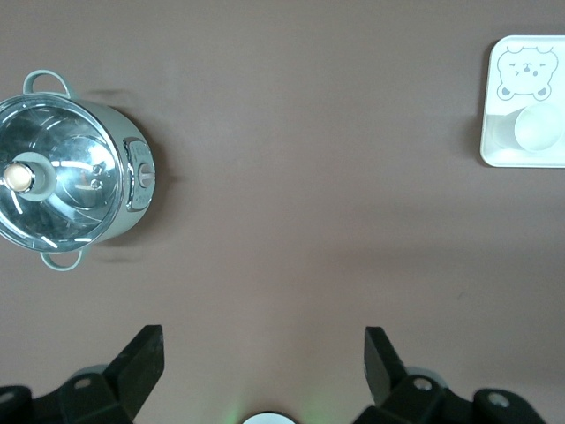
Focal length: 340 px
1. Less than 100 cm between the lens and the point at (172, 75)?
Yes.
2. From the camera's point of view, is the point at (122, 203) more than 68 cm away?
No.
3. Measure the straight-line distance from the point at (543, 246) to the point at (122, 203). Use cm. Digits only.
75.2
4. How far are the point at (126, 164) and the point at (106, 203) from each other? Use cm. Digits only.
11.4
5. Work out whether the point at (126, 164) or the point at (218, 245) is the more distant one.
point at (218, 245)
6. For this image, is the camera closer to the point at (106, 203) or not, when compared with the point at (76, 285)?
Yes.
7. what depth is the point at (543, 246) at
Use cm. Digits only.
64.1
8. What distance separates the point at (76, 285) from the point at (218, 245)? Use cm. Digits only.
30.6
